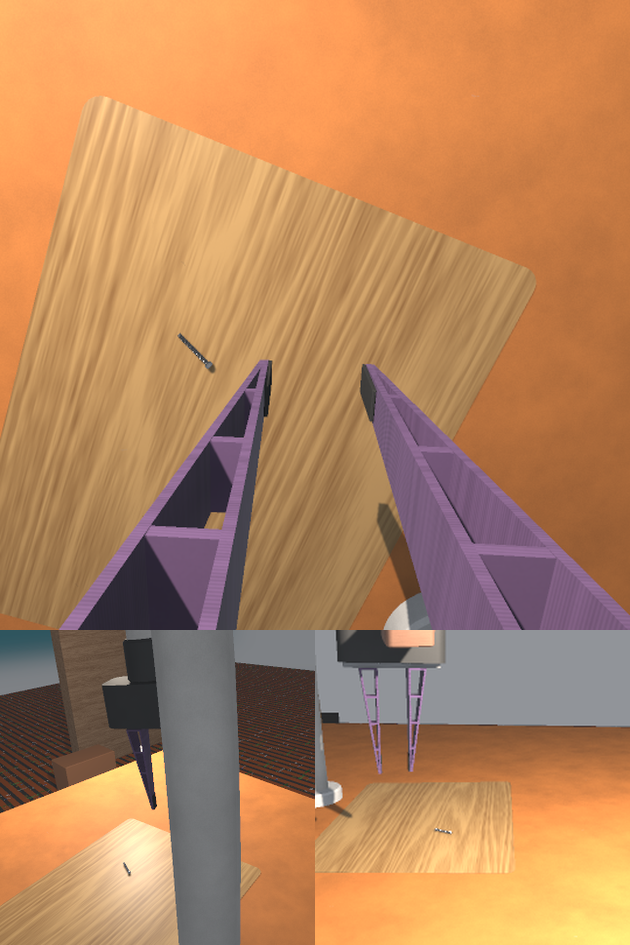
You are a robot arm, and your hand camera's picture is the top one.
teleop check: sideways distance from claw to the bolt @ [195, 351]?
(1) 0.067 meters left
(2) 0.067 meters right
1
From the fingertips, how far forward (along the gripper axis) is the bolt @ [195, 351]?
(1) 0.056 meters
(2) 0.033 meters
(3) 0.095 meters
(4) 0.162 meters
3
